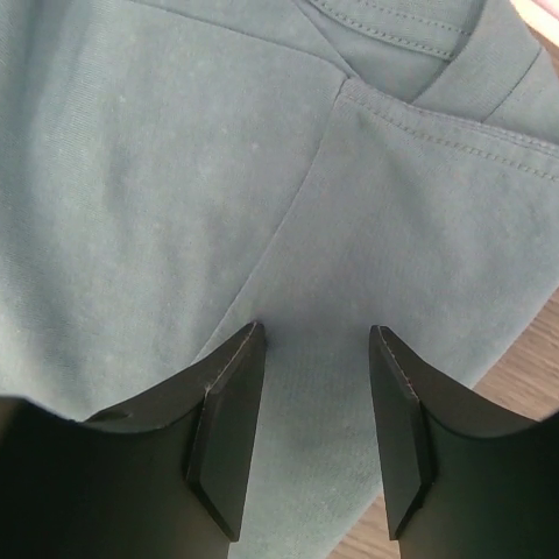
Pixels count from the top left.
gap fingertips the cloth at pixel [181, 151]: 2.8 in.
